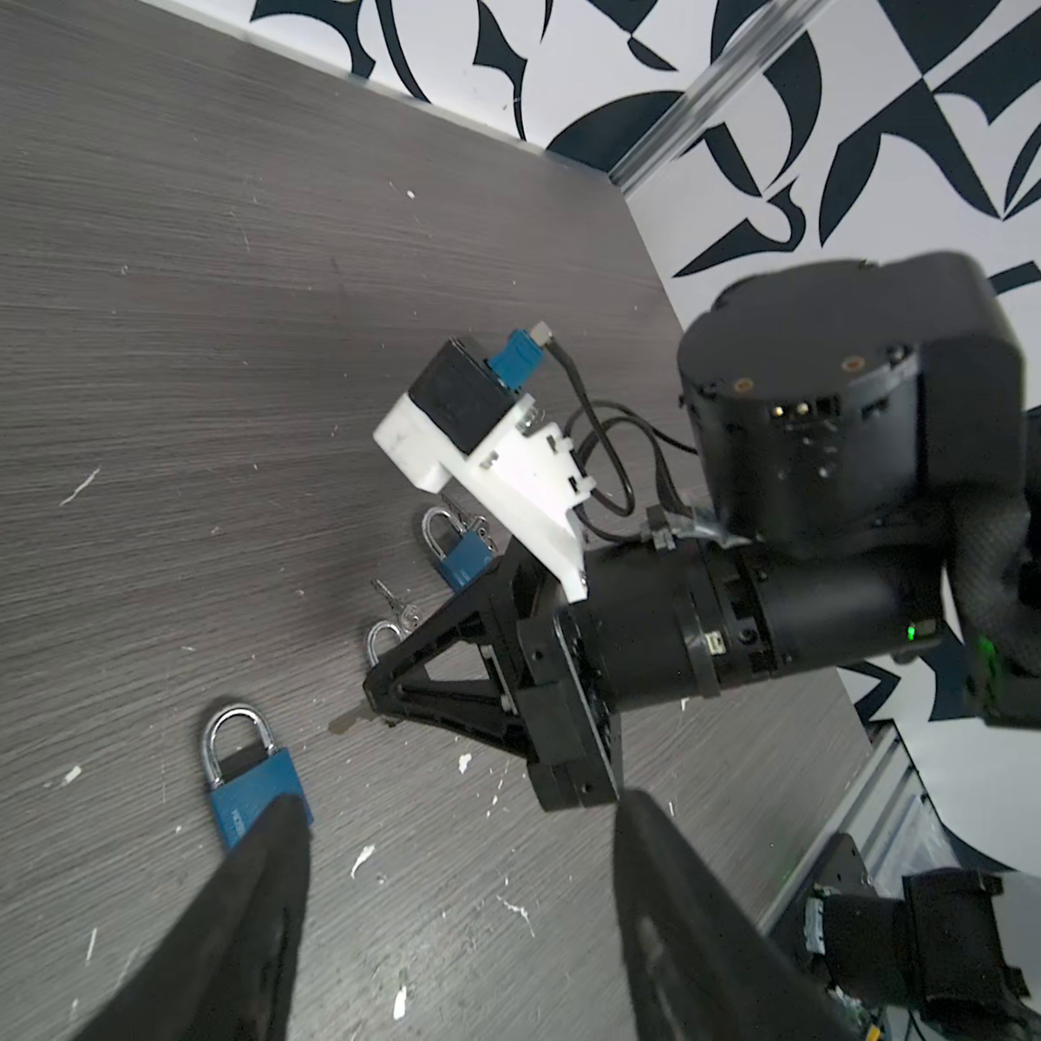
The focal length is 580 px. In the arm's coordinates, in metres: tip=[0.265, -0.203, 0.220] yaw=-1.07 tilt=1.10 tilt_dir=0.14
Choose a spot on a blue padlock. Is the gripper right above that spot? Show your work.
Blue padlock: at (240, 796)
Where the gripper would land: (167, 853)
Offset right in the image ≈ 0.024 m
Offset up in the image ≈ 0.020 m
Image right, in the arm's axes = (cos(yaw), sin(yaw)) = (cos(-1.07), sin(-1.07)) = (0.480, -0.877)
Image up, in the arm's axes = (-sin(yaw), cos(yaw)) = (0.877, 0.480)
Move = offset right × image right + offset up × image up = 0.024 × (0.480, -0.877) + 0.020 × (0.877, 0.480) = (0.029, -0.011) m
New position = tip + move = (0.265, -0.203) + (0.029, -0.011) = (0.294, -0.214) m
Distance to move = √(0.029² + (-0.011)²) = 0.031 m
Lined up (within 0.02 m)? 0.031 ≥ 0.02, so no
